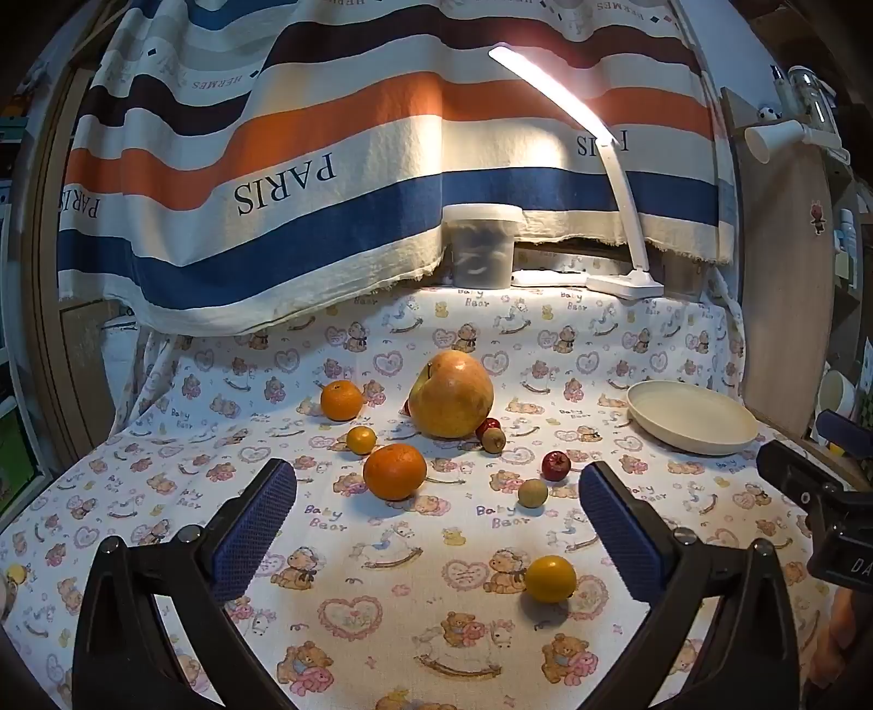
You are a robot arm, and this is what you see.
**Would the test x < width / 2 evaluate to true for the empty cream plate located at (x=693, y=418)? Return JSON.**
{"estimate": "no"}

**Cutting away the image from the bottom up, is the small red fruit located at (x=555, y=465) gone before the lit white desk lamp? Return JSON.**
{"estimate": "yes"}

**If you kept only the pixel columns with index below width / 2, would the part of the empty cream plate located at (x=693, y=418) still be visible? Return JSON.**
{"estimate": "no"}

